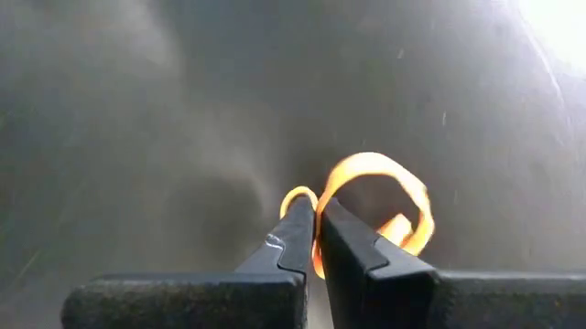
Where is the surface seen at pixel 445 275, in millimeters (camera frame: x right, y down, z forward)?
(19, 14, 36)

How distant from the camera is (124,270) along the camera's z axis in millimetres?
148

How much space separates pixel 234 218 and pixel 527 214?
0.139 metres

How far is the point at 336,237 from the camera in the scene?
0.254 ft

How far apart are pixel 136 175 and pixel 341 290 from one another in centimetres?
12.2

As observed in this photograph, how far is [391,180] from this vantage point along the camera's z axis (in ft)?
0.463

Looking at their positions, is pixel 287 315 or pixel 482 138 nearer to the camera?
pixel 287 315

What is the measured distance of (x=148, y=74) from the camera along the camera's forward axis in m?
0.156

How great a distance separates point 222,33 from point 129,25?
0.170ft

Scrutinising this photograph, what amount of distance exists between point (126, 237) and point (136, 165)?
0.036 m

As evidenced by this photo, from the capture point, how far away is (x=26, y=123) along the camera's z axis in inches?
6.21

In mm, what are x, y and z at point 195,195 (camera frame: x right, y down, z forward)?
(-48, 16, 148)

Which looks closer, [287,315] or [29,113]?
[287,315]

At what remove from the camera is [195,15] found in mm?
157

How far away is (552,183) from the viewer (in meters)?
0.139

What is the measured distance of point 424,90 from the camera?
0.479 ft

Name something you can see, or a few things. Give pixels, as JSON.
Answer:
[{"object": "orange rubber band", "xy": [375, 206]}]
